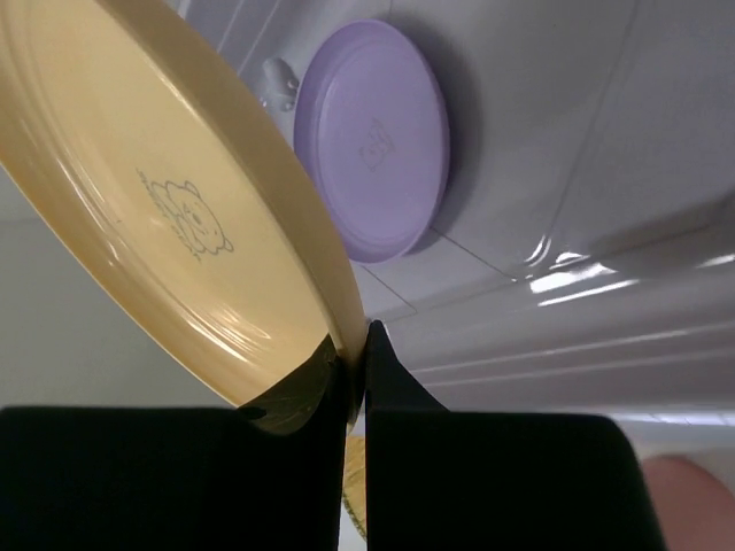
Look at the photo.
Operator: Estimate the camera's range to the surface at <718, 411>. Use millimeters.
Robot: 237
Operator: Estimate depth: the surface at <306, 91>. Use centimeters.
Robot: 44.8
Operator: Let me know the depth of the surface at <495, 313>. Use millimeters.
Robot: 332
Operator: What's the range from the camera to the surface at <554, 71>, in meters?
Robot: 0.266
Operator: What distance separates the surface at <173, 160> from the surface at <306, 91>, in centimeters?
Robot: 33.1
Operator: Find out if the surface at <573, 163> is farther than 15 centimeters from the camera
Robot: yes
